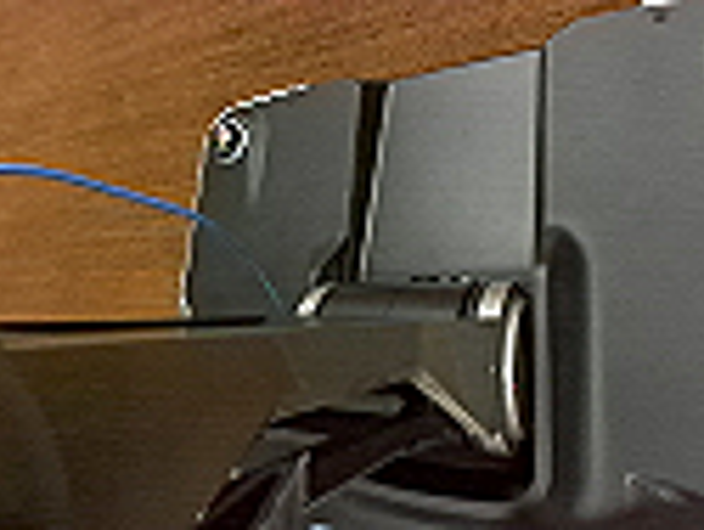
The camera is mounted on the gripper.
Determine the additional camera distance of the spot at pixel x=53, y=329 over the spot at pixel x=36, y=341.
Estimated 4.0 centimeters.
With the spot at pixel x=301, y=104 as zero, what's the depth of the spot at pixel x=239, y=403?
Close to -40.7 centimeters.
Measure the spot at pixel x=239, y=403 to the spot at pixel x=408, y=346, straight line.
I'd say 12.0 centimeters.
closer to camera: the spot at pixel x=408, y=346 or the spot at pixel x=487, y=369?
The spot at pixel x=408, y=346, by the look of it.
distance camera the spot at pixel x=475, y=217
Depth: 47.1 centimeters.
